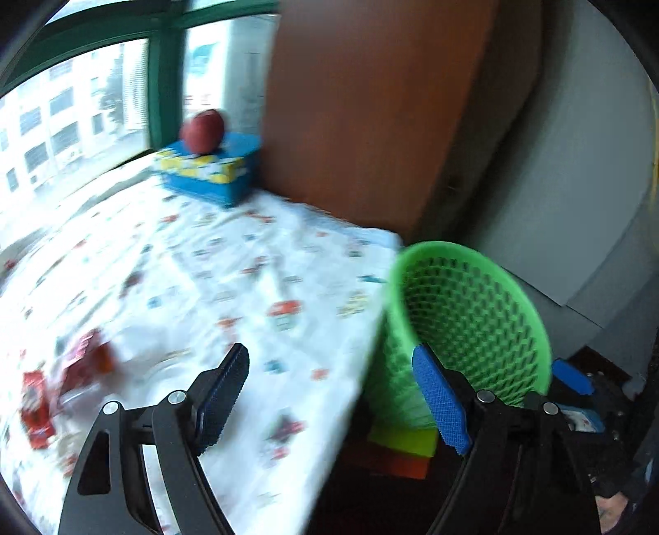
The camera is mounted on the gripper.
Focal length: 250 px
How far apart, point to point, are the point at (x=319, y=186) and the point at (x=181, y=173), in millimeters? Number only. 262
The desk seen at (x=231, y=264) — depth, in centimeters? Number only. 33.0
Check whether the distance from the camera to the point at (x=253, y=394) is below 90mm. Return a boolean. False
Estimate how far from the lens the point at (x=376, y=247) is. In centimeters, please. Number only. 37.8
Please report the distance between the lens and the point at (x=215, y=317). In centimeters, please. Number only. 27.2
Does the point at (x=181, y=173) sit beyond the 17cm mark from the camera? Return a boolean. True
